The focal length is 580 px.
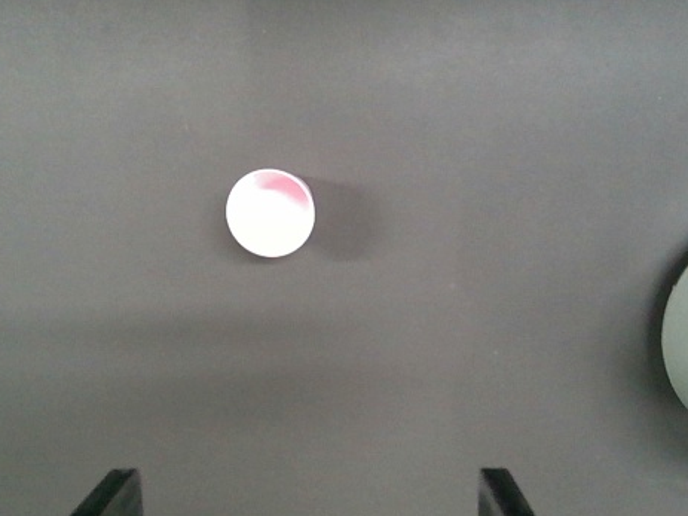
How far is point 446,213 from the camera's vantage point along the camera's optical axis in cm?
57.8

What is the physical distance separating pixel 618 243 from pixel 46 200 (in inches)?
23.04

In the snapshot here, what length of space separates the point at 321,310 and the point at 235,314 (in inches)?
3.62

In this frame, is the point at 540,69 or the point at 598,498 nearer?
the point at 540,69

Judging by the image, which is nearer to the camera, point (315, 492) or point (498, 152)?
point (498, 152)

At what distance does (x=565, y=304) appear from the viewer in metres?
0.587

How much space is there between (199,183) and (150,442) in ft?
0.979

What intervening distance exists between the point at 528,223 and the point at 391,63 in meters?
0.205

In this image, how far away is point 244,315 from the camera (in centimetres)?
60.7

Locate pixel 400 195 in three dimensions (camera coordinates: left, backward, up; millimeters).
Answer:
(-56, -577, 61)

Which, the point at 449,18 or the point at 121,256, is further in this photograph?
the point at 121,256

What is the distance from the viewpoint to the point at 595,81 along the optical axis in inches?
21.61

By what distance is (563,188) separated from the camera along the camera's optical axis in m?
0.567

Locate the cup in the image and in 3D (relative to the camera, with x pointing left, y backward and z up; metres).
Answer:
(272, 211), at (0.069, -0.555, 0.044)

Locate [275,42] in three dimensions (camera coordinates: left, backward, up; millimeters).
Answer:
(66, -558, 205)

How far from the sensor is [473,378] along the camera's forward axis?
606 millimetres

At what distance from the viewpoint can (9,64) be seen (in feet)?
1.885

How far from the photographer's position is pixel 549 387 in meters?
0.603
